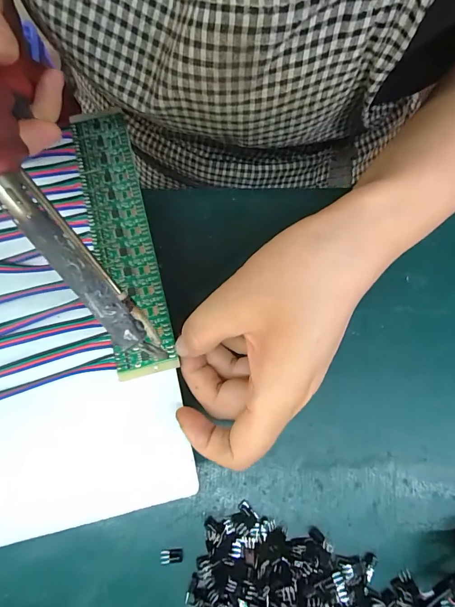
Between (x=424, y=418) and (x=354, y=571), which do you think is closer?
(x=354, y=571)

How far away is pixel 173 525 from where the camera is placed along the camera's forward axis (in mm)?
204

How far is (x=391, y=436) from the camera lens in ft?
0.698

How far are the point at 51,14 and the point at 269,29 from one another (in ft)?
0.355

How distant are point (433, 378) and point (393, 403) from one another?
3.0cm

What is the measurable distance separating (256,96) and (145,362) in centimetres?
14.5

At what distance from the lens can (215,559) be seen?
0.636 feet

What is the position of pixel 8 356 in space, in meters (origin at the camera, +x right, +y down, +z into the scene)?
(-0.117, 0.028, 0.190)

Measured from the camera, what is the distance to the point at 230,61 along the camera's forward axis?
0.156m

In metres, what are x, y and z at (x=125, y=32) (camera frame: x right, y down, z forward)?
(-0.050, -0.134, 0.176)

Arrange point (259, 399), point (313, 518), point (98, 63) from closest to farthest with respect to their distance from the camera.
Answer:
point (259, 399) < point (98, 63) < point (313, 518)

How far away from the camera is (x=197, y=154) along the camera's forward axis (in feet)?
0.935

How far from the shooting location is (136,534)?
0.203 m

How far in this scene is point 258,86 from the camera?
168 mm

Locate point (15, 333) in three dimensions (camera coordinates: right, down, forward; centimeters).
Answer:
(-11.4, 1.6, 19.2)

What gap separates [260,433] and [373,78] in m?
0.179

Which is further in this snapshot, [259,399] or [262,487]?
[262,487]

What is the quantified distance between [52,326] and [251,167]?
19.3cm

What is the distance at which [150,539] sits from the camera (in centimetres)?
20.2

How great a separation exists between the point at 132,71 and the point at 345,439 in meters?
0.236

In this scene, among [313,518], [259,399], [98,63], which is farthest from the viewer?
[313,518]

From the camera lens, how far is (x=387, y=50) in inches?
6.37

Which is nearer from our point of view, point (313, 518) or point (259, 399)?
point (259, 399)
